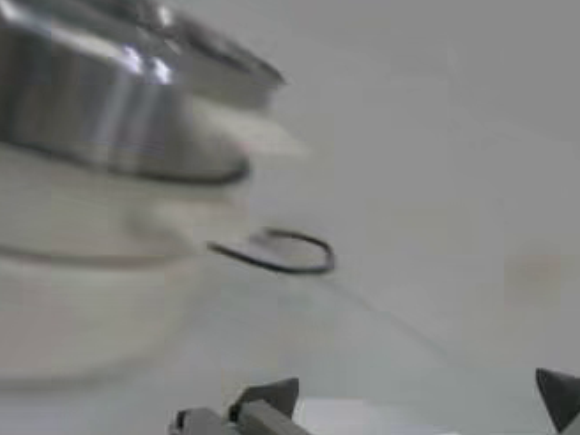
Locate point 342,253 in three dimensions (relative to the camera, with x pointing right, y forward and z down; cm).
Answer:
(5.9, 64.5, 4.0)

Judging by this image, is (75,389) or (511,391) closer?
(75,389)

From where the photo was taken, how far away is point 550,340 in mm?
586

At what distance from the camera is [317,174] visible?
645mm

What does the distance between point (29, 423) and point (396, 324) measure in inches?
16.17

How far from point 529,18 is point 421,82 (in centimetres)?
12.2

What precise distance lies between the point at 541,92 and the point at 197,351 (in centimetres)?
40.8

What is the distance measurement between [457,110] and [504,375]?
11.48 inches

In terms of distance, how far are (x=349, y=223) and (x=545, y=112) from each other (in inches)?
9.28

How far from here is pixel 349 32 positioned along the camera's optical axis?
0.617 meters

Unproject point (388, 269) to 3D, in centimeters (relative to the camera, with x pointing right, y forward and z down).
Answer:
(10.9, 63.5, 5.7)

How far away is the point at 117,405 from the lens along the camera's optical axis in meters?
0.364

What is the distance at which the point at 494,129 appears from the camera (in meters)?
0.578

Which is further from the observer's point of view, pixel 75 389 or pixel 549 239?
pixel 549 239

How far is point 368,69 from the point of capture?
0.613m

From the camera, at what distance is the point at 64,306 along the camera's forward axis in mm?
397

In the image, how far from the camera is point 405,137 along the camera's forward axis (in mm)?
609

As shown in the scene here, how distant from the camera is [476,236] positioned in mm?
605

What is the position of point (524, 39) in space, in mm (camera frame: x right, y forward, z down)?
(232, 559, -177)

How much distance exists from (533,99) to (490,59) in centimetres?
5.9
